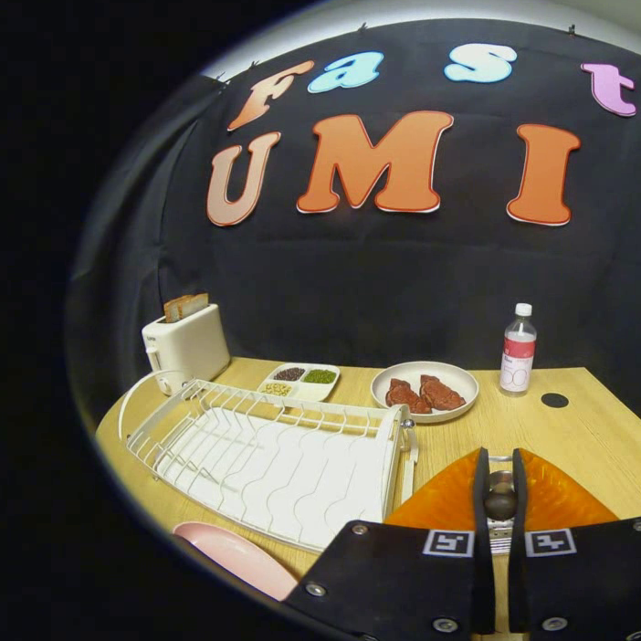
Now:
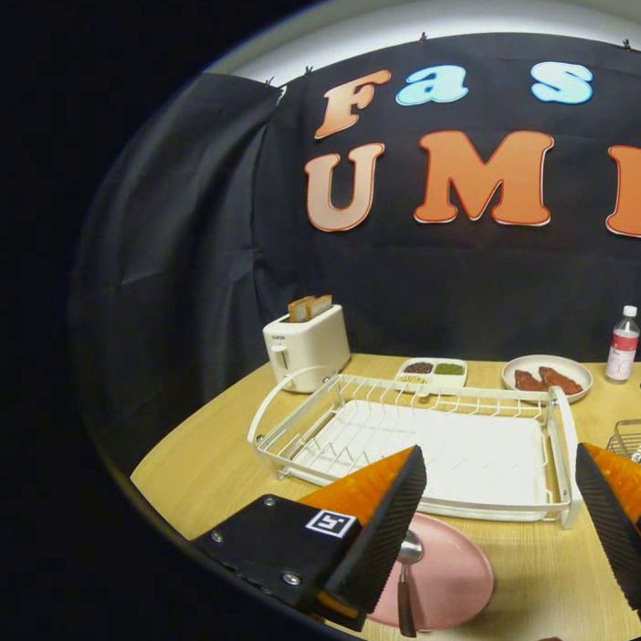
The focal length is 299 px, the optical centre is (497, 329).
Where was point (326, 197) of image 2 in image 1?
[223, 190]
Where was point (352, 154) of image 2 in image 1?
[252, 144]
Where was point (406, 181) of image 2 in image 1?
[295, 169]
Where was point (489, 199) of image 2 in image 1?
[374, 184]
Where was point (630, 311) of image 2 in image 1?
[524, 310]
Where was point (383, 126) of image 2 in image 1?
[288, 115]
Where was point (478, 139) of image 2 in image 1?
[372, 121]
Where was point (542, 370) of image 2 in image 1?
[424, 379]
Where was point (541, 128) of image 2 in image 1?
[444, 107]
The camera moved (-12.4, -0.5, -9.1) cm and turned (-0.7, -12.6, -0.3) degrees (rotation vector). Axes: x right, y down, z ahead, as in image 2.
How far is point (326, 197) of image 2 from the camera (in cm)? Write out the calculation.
Match in image 1: (223, 190)
Lens distortion: too large to triangulate
Estimated depth: about 69.2 cm
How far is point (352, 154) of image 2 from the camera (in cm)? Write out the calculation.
Match in image 1: (252, 144)
Lens distortion: too large to triangulate
Estimated depth: about 64.6 cm
